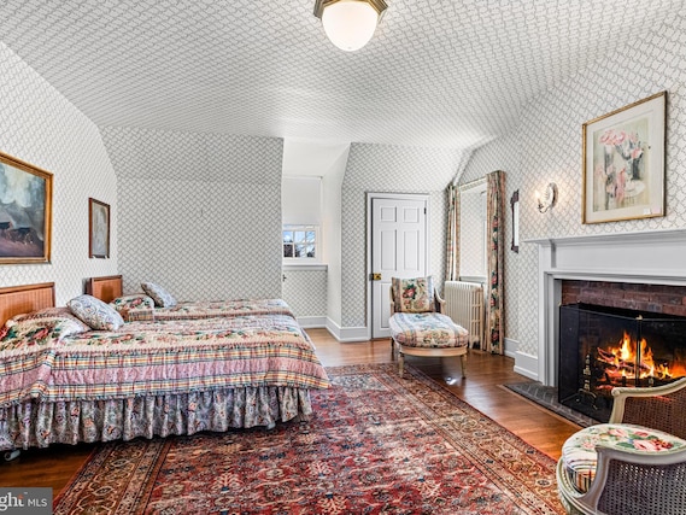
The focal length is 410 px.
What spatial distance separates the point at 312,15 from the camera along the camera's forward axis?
2.48 m

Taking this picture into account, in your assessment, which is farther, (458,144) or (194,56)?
(458,144)

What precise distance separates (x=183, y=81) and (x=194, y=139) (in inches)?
63.1

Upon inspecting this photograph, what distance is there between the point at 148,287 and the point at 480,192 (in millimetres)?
4456

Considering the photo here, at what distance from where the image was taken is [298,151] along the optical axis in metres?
5.66

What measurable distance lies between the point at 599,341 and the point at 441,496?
1806 mm

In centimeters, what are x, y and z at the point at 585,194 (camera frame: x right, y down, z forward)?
(196, -51, 328)

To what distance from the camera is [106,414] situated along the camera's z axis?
2613 mm

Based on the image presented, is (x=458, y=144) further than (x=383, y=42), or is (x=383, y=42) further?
(x=458, y=144)

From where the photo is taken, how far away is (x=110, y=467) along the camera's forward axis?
2396mm

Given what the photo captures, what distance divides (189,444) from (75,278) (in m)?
2.19

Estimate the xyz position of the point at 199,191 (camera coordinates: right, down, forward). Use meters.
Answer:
(-1.89, -0.88, 5.50)

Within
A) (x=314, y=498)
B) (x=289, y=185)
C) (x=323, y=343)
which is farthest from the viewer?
(x=289, y=185)

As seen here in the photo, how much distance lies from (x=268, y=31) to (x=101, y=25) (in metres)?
1.01

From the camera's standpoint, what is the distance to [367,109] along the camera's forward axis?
13.2 ft

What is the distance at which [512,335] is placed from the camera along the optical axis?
15.7ft

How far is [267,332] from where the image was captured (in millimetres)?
2993

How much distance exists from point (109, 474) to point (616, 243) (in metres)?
3.61

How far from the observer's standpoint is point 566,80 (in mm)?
3441

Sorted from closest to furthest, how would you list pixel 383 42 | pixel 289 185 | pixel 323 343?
pixel 383 42, pixel 323 343, pixel 289 185

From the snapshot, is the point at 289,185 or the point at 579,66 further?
the point at 289,185

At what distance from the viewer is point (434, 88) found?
354 centimetres

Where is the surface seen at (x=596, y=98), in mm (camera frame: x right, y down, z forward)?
(1985, -1248, 3175)
